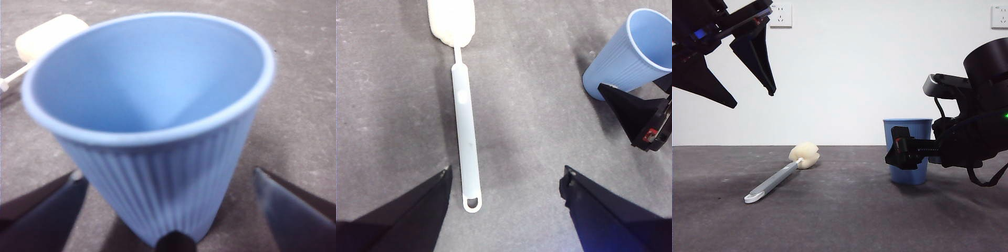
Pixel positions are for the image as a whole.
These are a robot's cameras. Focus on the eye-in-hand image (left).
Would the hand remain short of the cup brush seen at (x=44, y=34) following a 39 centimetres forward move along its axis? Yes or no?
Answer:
No.
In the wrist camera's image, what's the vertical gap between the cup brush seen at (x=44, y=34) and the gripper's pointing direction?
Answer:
7.1 centimetres up.
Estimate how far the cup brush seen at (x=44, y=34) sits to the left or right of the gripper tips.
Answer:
14.0 centimetres to the left.
